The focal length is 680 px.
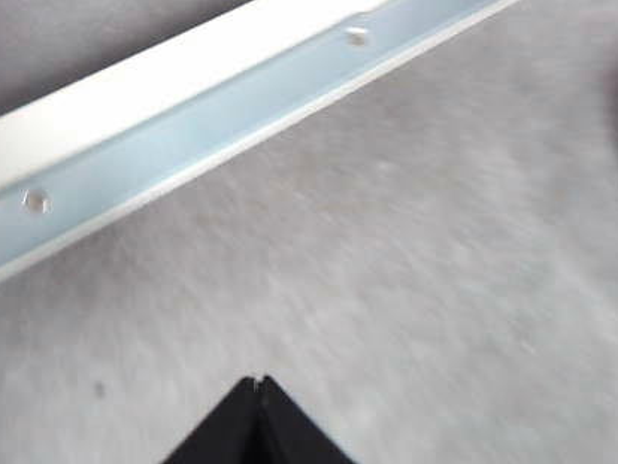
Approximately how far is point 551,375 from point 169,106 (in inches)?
8.14

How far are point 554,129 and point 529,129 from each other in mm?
14

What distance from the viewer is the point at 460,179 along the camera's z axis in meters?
0.305

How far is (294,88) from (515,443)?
180 mm

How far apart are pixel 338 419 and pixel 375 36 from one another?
0.475 ft

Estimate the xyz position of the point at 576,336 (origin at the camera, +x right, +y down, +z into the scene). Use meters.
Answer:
(0.121, 0.048, 0.317)

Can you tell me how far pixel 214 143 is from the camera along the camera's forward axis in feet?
0.706

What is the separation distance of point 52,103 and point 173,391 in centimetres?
10.9

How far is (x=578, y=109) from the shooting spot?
0.337 m

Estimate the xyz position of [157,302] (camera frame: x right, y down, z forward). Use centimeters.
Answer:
(-5.6, 2.6, 24.4)

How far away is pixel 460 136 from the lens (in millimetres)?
308

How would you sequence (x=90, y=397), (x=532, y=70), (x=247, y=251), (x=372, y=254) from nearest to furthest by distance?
(x=90, y=397), (x=247, y=251), (x=372, y=254), (x=532, y=70)

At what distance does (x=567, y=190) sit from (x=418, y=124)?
0.082 metres

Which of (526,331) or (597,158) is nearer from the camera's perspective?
(526,331)

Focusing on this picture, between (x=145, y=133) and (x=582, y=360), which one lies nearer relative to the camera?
(x=145, y=133)

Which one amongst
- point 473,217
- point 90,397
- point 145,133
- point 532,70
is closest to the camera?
point 145,133

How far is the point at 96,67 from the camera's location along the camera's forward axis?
0.248m

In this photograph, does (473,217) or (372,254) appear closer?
(372,254)

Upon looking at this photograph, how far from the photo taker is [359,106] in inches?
11.41

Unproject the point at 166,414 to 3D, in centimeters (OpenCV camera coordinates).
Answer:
(-5.1, 6.6, 24.0)

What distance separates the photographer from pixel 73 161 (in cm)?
19.7

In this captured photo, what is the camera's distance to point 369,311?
0.278 meters

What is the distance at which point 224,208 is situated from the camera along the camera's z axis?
26.0cm
